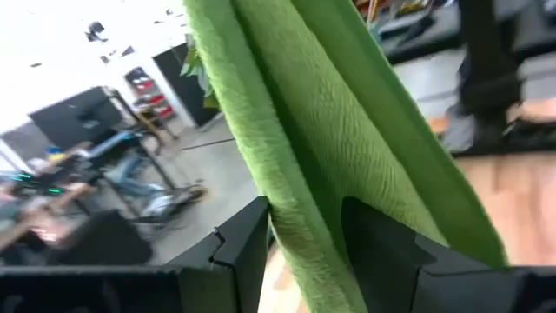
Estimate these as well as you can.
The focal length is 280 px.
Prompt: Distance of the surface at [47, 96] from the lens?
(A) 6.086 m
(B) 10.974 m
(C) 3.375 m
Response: (C) 3.375 m

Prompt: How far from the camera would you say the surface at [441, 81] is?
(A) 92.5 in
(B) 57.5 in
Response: (A) 92.5 in

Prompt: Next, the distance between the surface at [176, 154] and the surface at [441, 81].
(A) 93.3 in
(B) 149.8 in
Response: (B) 149.8 in

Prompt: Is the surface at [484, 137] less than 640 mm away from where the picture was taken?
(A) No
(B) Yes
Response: (B) Yes

